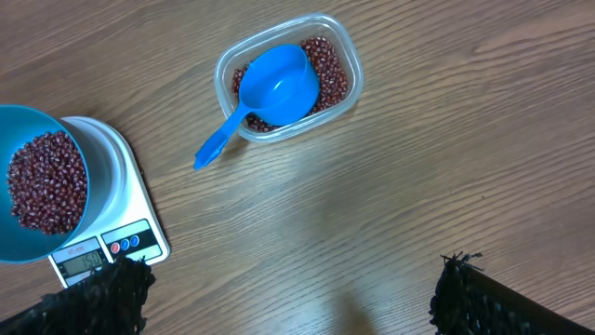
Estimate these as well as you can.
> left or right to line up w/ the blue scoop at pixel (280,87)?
Confirmed: left.
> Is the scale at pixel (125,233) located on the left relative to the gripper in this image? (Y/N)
Y
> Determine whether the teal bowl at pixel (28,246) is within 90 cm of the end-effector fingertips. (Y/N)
Y
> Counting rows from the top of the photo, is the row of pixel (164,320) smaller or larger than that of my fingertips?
The row number is larger for pixel (164,320).
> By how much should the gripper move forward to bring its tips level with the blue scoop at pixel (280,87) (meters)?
Estimated 0.277 m.
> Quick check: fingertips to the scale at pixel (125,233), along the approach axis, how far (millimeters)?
Roughly 252 mm.
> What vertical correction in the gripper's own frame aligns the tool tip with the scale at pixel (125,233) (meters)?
The TCP, moving up or down in gripper coordinates to center on the scale at pixel (125,233), needs to go 0.175 m down.
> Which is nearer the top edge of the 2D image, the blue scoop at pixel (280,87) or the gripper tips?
The blue scoop at pixel (280,87) is closer to the top edge than the gripper tips.
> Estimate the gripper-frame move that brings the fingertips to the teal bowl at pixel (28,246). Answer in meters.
Shift 0.306 m to the left, 0.154 m down and 0.198 m forward.
